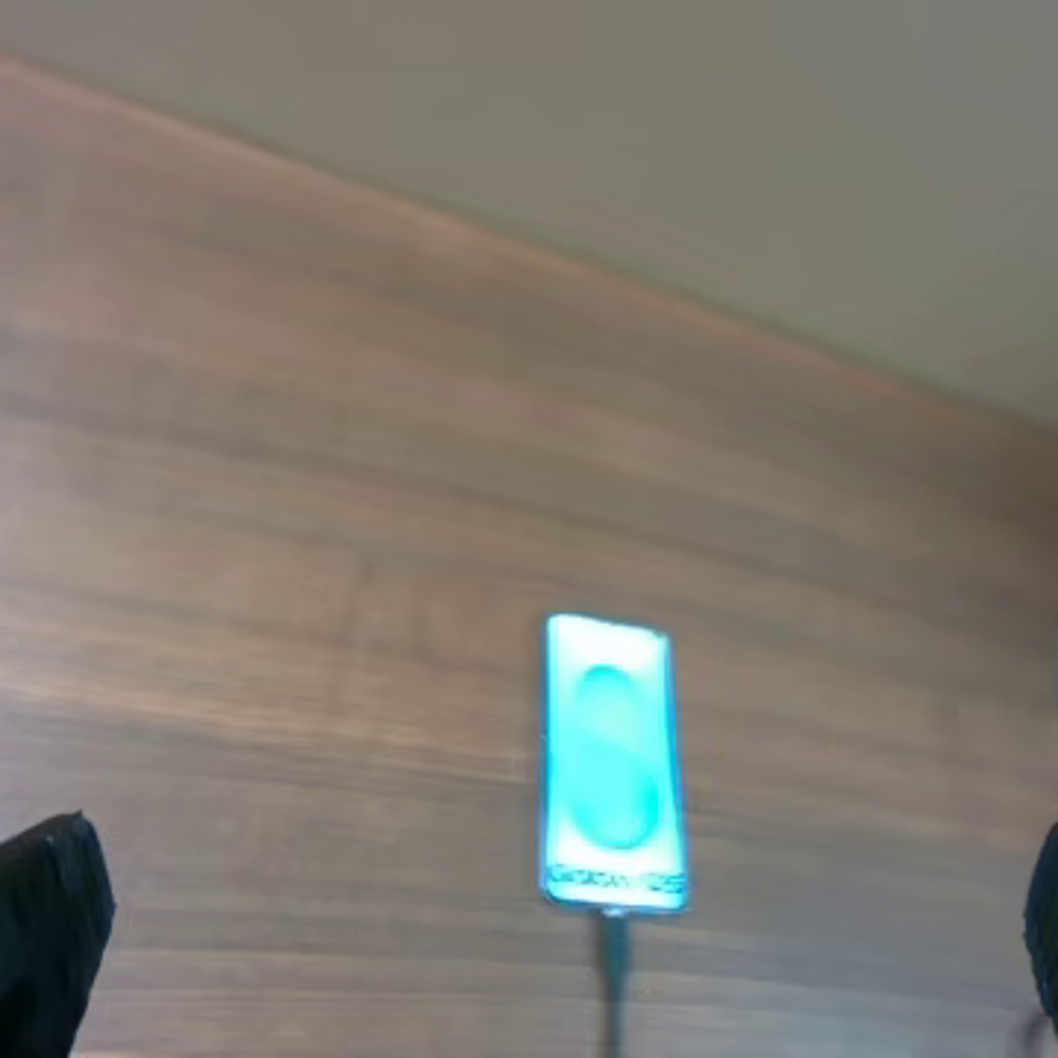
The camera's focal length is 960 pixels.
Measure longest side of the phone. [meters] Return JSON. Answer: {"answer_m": 0.141}
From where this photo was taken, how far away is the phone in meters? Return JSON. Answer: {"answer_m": 0.468}
